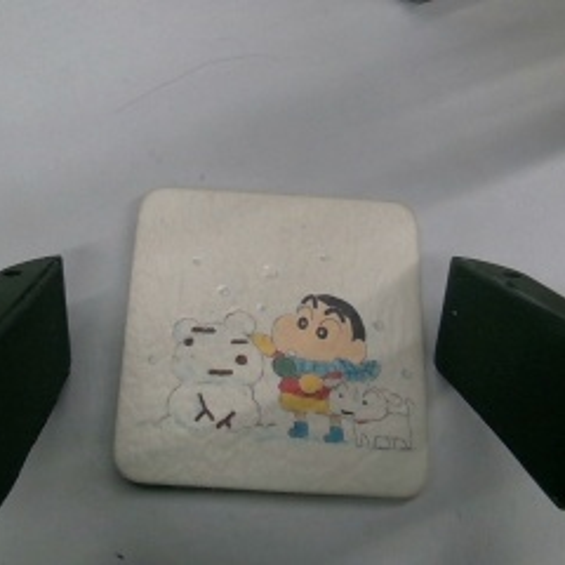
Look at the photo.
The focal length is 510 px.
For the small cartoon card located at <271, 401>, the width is 5.9 cm.
